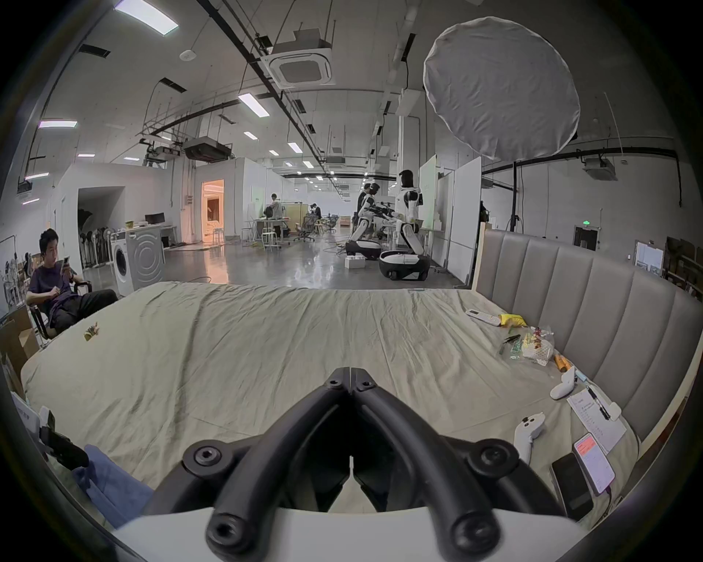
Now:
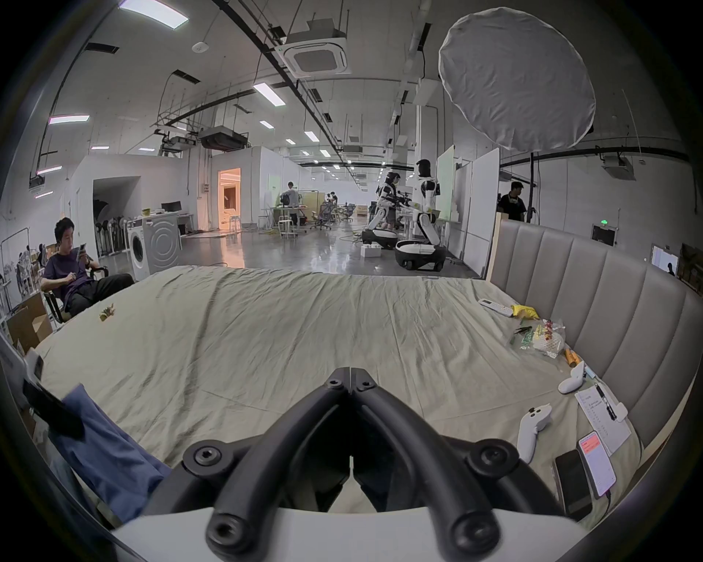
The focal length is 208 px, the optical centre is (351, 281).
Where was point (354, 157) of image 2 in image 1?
[337, 168]
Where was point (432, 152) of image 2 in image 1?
[414, 162]
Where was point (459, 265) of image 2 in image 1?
[443, 273]
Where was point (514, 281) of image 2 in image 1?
[501, 290]
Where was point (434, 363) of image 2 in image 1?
[425, 379]
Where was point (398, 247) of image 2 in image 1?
[382, 258]
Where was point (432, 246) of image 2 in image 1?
[416, 256]
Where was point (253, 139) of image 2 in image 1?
[237, 150]
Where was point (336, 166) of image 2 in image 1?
[319, 177]
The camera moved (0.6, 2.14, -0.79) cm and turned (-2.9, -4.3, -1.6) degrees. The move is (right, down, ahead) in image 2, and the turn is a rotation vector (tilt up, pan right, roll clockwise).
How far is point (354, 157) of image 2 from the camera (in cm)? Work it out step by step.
Match in image 1: (337, 168)
Lens distortion: too large to triangulate
Depth by eye ≈ 674.2 cm
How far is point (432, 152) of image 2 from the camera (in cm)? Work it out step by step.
Match in image 1: (414, 162)
Lens distortion: too large to triangulate
Depth by eye ≈ 492.5 cm
